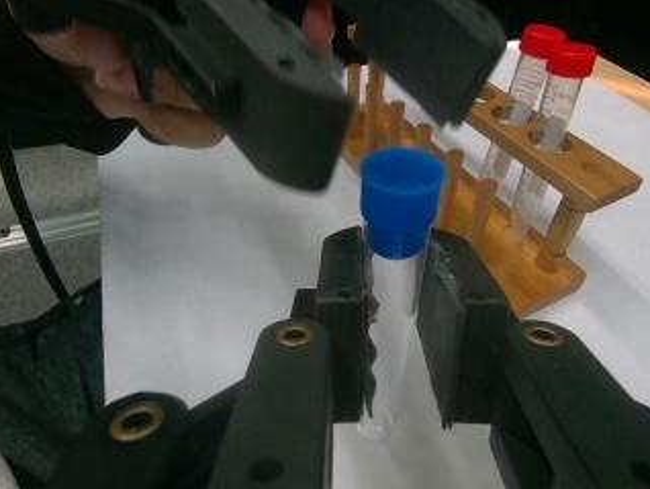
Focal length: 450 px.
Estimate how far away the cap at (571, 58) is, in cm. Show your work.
Real size ≈ 1.5 cm
Edge pixels: (571, 43), (571, 76)
Apparent size = 76 − 43 = 33 px
Distance = focal length × real size ÷ apparent size = 450 × 1.5 ÷ 33 = 20.5 cm
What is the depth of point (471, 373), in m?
0.077
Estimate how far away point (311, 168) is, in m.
0.096
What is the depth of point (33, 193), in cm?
129.7
